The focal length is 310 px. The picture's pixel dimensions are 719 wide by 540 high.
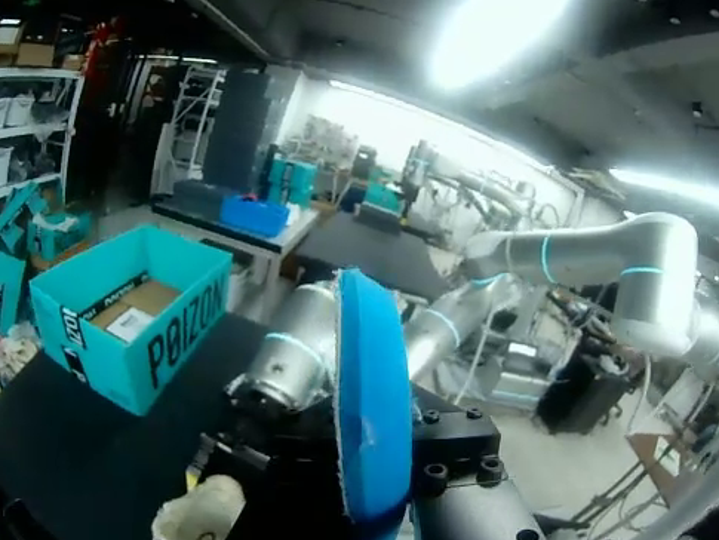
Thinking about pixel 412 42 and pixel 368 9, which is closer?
pixel 368 9

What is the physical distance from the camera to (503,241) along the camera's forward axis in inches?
22.50

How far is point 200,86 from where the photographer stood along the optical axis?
144.76 inches

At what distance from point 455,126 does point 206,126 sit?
4232 millimetres

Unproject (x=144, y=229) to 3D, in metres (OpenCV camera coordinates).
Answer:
(-0.569, -0.106, 0.679)

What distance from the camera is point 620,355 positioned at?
5.319ft

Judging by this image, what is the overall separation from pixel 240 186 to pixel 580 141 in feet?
19.009

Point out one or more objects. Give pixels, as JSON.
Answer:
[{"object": "insole", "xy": [371, 396]}, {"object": "shoe", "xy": [197, 519]}]

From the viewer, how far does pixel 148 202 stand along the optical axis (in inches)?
153.27

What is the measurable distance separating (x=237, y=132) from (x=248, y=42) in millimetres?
4314

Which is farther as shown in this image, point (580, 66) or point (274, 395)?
point (580, 66)

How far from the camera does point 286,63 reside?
496.1 centimetres

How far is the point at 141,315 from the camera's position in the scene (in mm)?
605

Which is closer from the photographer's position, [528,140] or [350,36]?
[350,36]

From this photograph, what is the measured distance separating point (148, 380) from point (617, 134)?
17.967 ft

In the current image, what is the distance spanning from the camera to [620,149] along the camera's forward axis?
139.94 inches

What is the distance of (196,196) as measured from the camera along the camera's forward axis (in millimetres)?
1552

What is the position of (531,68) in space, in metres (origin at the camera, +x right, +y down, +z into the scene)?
(2.053, -2.490, 2.829)
